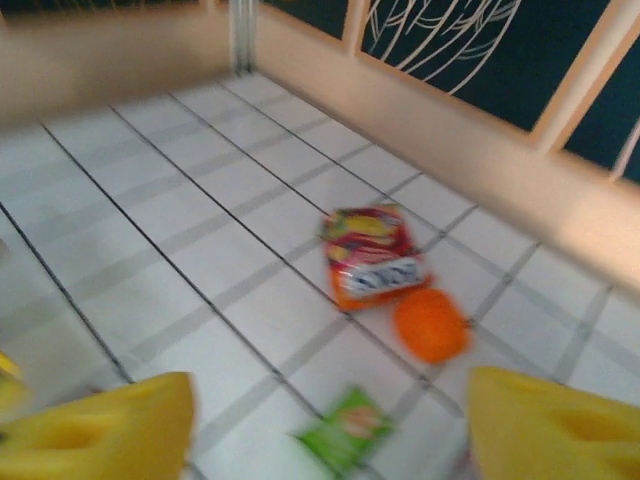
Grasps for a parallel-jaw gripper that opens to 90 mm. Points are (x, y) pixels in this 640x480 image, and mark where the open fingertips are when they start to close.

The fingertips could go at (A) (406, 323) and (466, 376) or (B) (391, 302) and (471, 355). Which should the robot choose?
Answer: B

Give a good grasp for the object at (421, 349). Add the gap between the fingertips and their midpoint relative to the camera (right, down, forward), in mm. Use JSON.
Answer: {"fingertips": [[392, 303], [469, 357]], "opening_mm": 88, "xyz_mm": [108, 84, 387]}

